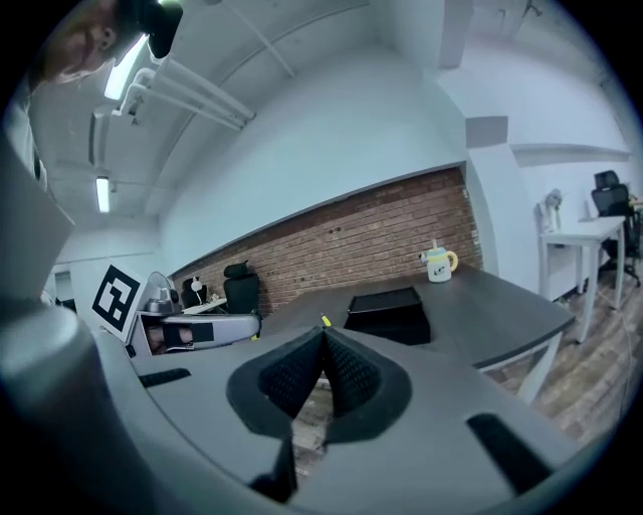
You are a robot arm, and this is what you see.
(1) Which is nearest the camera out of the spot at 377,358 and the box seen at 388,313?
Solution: spot at 377,358
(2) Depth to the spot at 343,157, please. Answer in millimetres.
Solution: 1004
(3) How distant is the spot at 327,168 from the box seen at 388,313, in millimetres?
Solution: 1059
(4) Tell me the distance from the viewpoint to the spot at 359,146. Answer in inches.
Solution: 37.4
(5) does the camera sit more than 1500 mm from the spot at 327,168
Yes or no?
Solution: No
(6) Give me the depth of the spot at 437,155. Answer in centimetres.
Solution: 76.3
